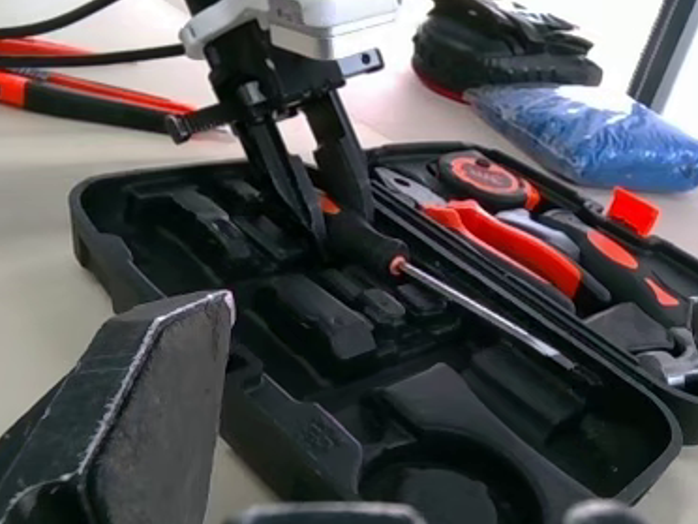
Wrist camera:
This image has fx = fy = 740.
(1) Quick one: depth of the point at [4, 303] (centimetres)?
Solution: Around 30.4 cm
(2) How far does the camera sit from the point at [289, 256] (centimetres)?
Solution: Around 32.3 cm
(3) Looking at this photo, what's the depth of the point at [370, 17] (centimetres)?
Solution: Around 27.8 cm
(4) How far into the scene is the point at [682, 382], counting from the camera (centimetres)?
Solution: Around 29.0 cm
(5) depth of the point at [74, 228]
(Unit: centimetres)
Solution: Around 30.7 cm
